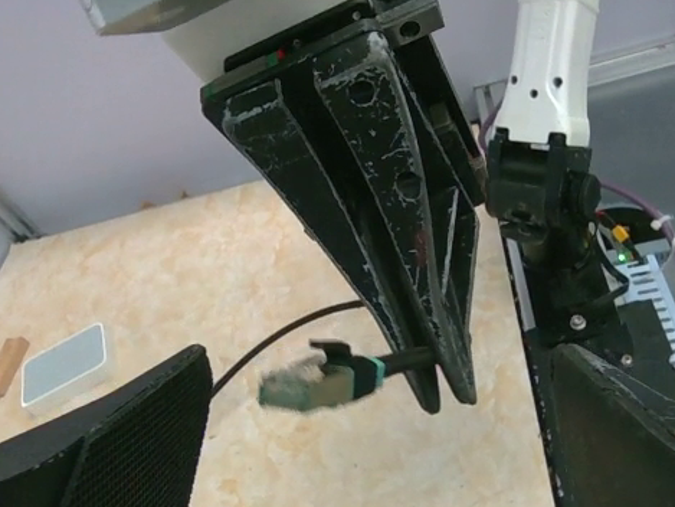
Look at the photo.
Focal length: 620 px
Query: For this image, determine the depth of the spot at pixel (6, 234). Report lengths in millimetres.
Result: The depth is 1003 millimetres.
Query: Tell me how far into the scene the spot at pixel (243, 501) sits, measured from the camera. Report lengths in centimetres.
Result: 53.9 centimetres.
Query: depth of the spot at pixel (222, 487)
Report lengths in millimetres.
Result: Around 556 millimetres.
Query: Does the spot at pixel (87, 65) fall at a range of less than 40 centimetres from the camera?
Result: no
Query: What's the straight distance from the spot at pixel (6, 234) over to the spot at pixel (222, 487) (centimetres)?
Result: I'd say 65.2 centimetres.
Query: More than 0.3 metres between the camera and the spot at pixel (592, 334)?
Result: yes
